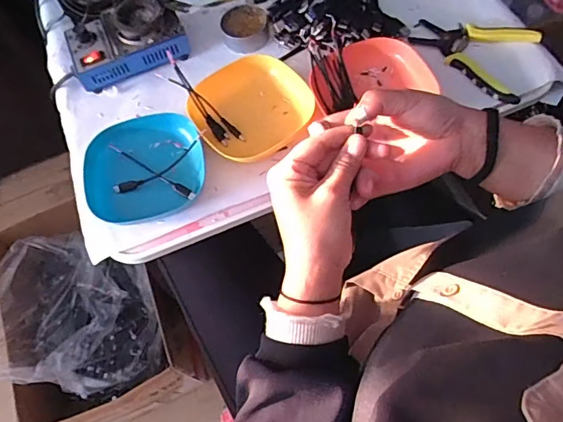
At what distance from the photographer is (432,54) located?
60.0 centimetres

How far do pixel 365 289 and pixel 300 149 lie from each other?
0.485 ft

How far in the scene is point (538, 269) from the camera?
30.3cm

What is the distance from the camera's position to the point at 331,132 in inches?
14.82

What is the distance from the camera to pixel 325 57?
581mm

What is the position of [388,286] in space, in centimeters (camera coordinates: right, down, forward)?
(9.8, 6.9, 43.1)

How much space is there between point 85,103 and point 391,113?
429mm

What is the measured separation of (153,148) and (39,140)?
2.155ft

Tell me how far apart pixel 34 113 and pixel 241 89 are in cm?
64.4

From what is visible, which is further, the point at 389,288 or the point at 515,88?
the point at 515,88

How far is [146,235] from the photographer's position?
1.743ft

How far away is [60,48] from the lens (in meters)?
0.67

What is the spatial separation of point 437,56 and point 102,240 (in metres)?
0.46

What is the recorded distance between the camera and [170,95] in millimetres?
617

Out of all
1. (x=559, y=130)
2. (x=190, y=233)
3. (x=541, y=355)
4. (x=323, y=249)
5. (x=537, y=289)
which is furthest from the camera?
(x=190, y=233)

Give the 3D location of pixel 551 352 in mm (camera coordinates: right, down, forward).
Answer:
(138, 72, 243)

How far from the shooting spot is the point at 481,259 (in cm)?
34.7

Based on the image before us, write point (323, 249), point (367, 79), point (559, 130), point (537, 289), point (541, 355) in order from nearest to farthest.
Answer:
point (541, 355) < point (537, 289) < point (323, 249) < point (559, 130) < point (367, 79)

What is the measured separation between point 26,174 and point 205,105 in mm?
823

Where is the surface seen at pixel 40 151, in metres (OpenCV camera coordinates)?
(-0.580, -0.142, 1.137)

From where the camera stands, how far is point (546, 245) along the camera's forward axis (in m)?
0.31

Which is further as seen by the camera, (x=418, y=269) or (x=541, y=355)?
(x=418, y=269)

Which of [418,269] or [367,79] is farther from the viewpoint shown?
[367,79]
